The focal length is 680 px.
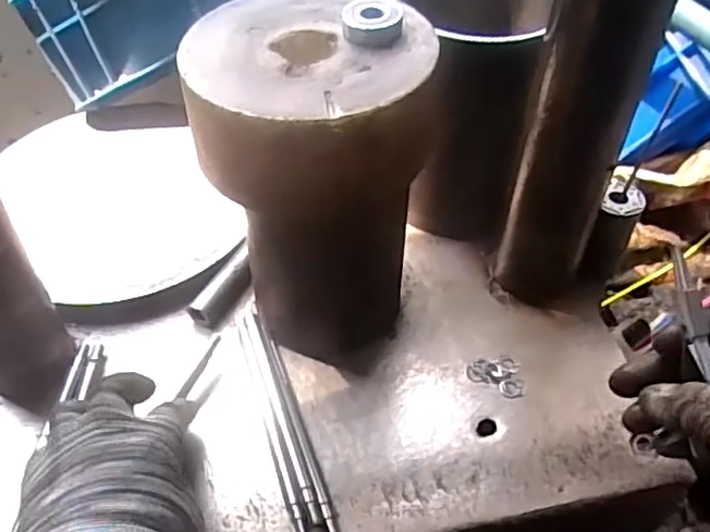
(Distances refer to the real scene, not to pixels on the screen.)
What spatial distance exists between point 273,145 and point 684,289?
0.23 m

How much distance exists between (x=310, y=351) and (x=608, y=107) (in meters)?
0.26

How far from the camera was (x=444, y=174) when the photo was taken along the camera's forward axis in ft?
1.86

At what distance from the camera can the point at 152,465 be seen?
0.35 meters

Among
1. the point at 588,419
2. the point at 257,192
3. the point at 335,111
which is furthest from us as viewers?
the point at 588,419

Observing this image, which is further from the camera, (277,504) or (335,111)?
(277,504)

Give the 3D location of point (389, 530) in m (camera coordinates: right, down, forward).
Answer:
(0.020, 0.162, 0.421)

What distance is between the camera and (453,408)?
1.576ft

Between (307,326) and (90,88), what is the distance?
0.35 metres

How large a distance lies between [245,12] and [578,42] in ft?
0.64

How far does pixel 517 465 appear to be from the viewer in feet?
1.49

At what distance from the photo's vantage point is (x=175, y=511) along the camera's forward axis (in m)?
0.35

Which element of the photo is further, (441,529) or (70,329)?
(70,329)

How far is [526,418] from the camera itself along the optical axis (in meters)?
0.48

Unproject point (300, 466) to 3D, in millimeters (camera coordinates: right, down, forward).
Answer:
(-35, 128, 434)

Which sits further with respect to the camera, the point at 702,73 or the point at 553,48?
the point at 702,73

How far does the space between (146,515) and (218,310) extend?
0.665 feet

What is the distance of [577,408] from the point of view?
0.48 meters

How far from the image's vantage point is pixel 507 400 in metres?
0.48

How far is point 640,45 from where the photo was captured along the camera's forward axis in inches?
15.63

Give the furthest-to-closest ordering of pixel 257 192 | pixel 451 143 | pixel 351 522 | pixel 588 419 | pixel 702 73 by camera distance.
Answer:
pixel 702 73 > pixel 451 143 > pixel 588 419 > pixel 351 522 > pixel 257 192

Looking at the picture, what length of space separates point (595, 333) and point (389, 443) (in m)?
0.18

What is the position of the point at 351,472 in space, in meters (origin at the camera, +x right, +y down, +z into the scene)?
(-0.003, 0.135, 0.447)
